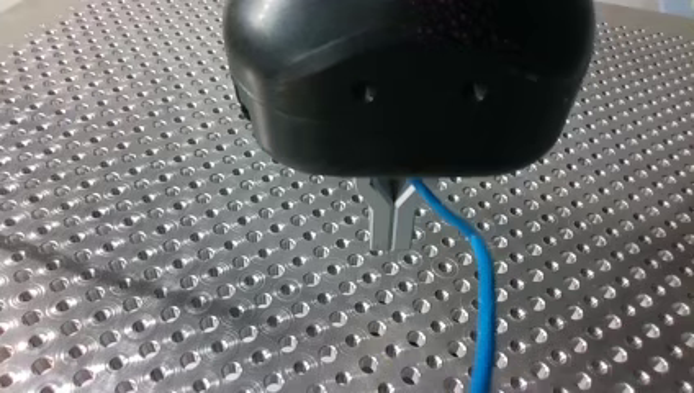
| the surface at (622,133) vs the surface at (496,256) closest | The surface at (496,256). |
| the surface at (211,272) z-depth | 265 mm. |
| camera depth of the surface at (264,295) | 258 mm. |
| farther of the surface at (69,195) and the surface at (274,313) | The surface at (69,195). |
| camera-to-surface at (144,149) distance | 333 mm. |
| the surface at (496,256) distance from the surface at (144,149) | 236 mm. |
| d(the surface at (622,133), the surface at (274,313)) | 319 mm. |
